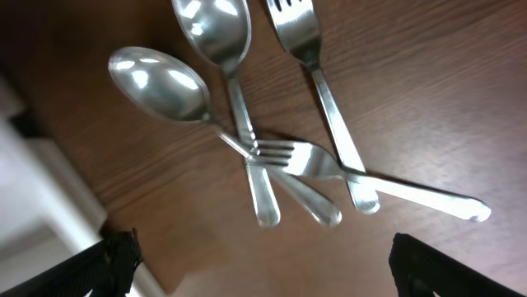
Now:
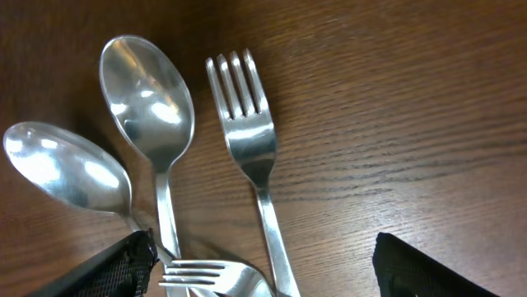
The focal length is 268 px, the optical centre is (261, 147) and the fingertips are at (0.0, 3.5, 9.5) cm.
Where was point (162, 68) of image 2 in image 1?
out of view
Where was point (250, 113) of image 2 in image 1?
[294, 2]
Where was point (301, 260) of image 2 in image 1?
[359, 131]
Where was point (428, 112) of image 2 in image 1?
out of view
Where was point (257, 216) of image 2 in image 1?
[314, 98]
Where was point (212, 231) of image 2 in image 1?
[278, 121]
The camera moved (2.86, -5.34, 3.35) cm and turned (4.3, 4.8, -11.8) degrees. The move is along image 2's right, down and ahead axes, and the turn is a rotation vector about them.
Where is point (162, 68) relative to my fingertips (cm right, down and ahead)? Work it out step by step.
Same point in image 1: out of view, so can't triangulate
Estimated depth ≈ 12.0 cm
Right of the camera = (x - centre x) * depth / focal length = (162 - 261) * 12.0 / 268 = -4.4 cm
Down from the camera = (y - centre y) * depth / focal length = (68 - 147) * 12.0 / 268 = -3.5 cm
Offset = (right, down, depth) - fingertips = (-4.4, -3.5, 12.0) - (0.0, 3.5, 9.5) = (-4.4, -7.0, 2.5) cm
Between the fingers? no
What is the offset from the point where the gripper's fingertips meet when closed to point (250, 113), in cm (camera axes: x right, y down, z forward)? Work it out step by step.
Same point in image 1: (294, 2)
Lens distortion: small
Corrected for the turn = (294, 2) rotated by (-4.3, -4.8, 11.8) degrees = (296, 35)
Parallax in y = 35 - 113 = -78 px
Pixels from centre = 35 - 147 = -112 px
Depth = (focal length * move down - pixels from centre * move ahead) / parallax = (268 * (-5.34) - (-112) * 3.35) / (-78) = (-1431.12 - (-375.2)) / (-78) = -1055.92 / (-78) = 13.5 cm
Right of the camera = (x - centre x) * depth / focal length = (250 - 261) * 13.5 / 268 = -0.6 cm
Down from the camera = (y - centre y) * depth / focal length = (113 - 147) * 13.5 / 268 = -1.7 cm
Offset = (right, down, depth) - fingertips = (-0.6, -1.7, 13.5) - (0.0, 3.5, 9.5) = (-0.6, -5.2, 4.0) cm
Between the fingers? no
